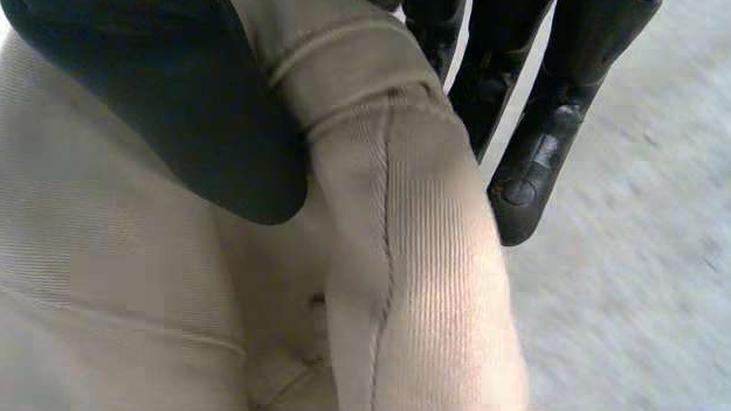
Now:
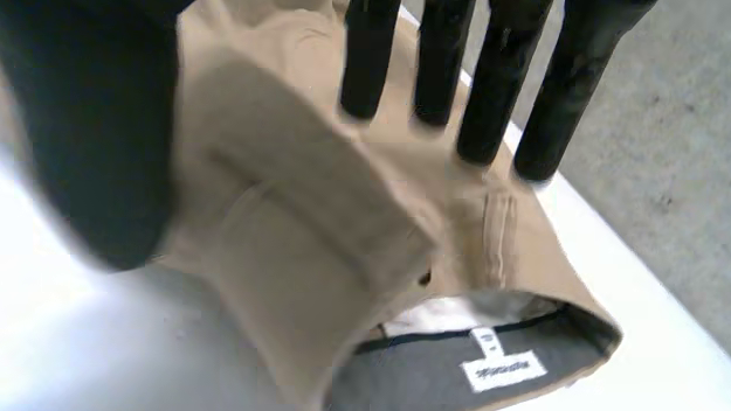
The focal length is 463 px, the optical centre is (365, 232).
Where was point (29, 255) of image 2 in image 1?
out of view
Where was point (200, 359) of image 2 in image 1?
out of view
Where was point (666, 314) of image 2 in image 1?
out of view
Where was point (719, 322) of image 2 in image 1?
out of view
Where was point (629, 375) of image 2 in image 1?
out of view
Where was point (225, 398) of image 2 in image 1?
out of view
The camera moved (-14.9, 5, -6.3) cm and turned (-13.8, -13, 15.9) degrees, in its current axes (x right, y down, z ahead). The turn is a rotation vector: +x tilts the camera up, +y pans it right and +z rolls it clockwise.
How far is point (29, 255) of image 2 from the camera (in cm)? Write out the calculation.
In image 1: out of view, so can't triangulate
Estimated depth ≈ 18.5 cm
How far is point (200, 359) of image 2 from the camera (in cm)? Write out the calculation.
In image 1: out of view, so can't triangulate
Estimated depth ≈ 19.2 cm
